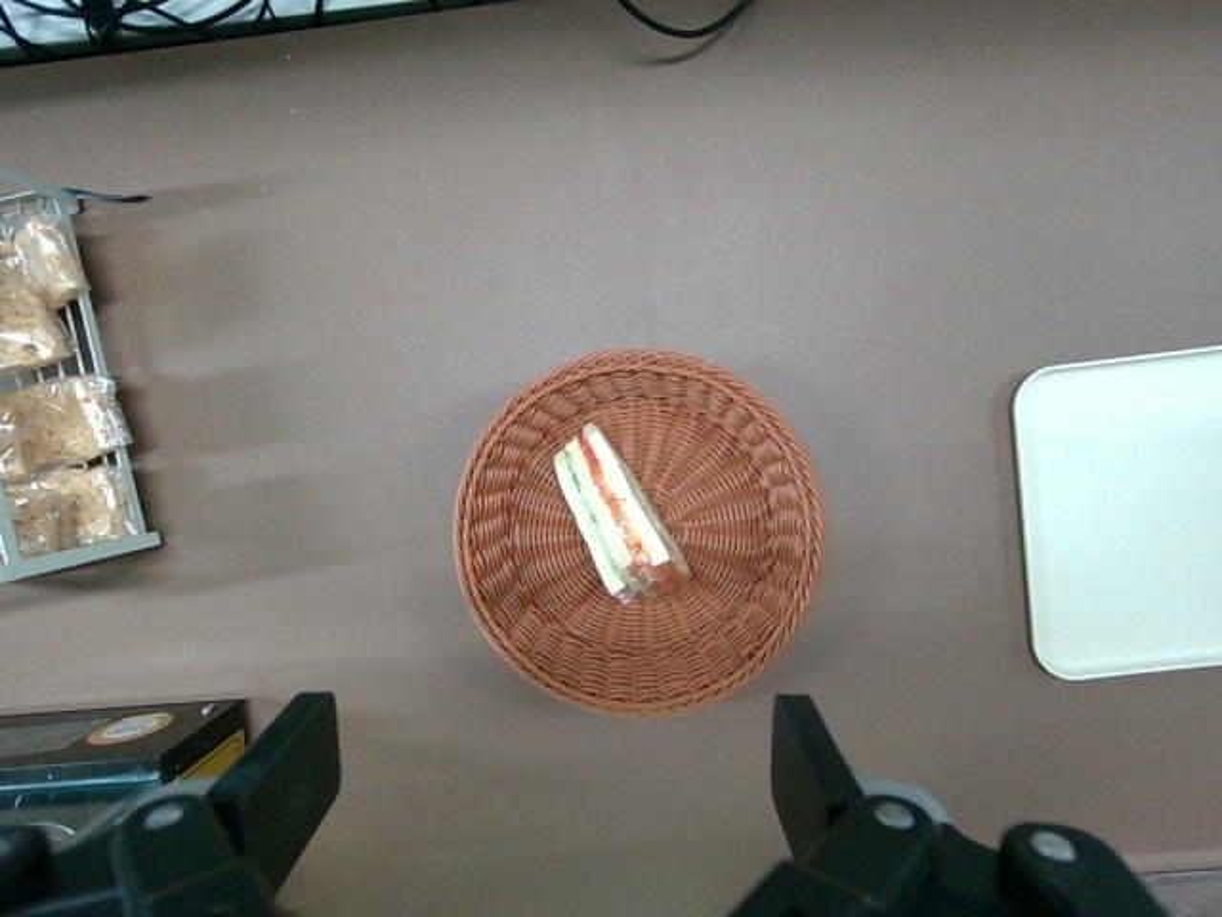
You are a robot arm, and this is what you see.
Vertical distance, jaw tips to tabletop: 19 in
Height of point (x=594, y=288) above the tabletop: 0 in
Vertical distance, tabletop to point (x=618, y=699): 2 in
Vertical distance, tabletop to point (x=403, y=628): 0 in
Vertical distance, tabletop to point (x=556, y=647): 1 in
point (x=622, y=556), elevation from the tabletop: 4 in
